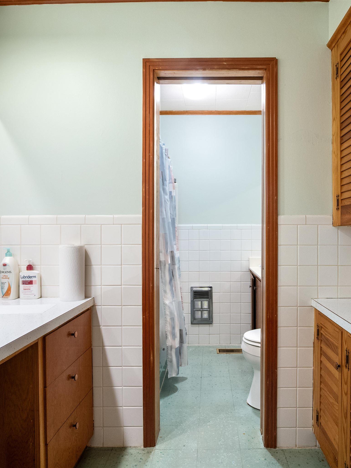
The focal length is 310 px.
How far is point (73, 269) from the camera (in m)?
1.567
